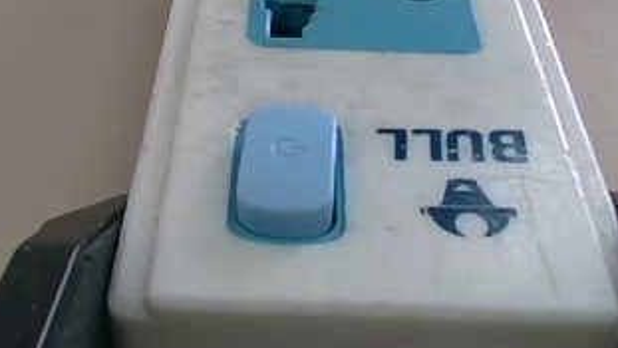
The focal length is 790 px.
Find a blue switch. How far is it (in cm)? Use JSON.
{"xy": [289, 158], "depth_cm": 8.7}
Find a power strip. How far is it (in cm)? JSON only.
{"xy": [372, 247], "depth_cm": 8.3}
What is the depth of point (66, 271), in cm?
7.5
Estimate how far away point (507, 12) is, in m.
0.117
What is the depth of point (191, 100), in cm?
10.0
